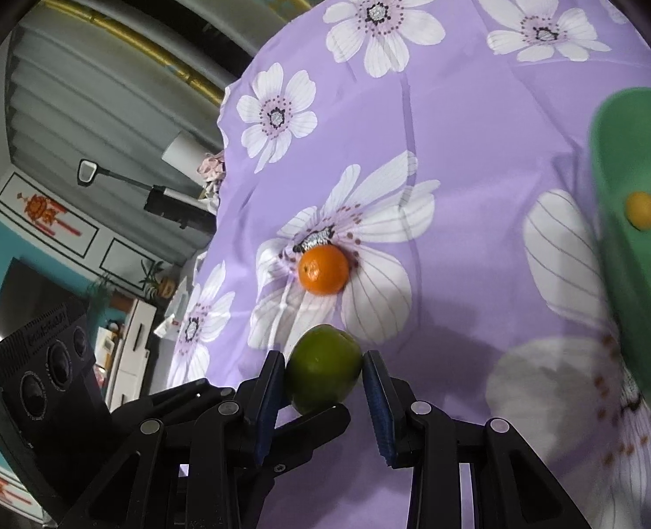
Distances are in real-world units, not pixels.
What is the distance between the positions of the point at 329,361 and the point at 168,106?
53.48 inches

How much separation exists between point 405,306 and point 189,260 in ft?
7.781

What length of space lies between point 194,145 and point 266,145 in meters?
0.677

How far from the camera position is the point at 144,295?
1.982 m

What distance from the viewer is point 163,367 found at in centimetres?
159.7

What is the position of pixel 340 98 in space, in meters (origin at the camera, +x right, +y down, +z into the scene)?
(0.028, -0.323, 0.452)

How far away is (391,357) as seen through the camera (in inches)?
6.98

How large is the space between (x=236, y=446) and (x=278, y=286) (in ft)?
0.720

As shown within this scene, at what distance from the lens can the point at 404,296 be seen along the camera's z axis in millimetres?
197

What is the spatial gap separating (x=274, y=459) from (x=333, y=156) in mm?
385

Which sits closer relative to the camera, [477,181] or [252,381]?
[252,381]

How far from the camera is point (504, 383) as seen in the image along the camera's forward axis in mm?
115

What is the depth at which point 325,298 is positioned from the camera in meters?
0.251

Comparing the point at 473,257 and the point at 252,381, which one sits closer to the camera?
the point at 252,381

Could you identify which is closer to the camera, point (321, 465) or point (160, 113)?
point (321, 465)

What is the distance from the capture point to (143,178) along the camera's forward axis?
1353 millimetres

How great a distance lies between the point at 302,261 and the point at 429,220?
0.115m

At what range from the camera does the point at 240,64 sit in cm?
80.4

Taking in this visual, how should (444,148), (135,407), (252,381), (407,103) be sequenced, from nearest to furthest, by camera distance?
(252,381) → (135,407) → (444,148) → (407,103)

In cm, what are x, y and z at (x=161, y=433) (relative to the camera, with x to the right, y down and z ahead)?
(-4.9, 4.9, 5.7)

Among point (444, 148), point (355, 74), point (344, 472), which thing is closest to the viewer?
point (344, 472)

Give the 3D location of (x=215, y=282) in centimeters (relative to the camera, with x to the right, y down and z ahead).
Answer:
(-19.0, 2.9, 43.8)

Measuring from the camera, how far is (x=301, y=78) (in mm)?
466
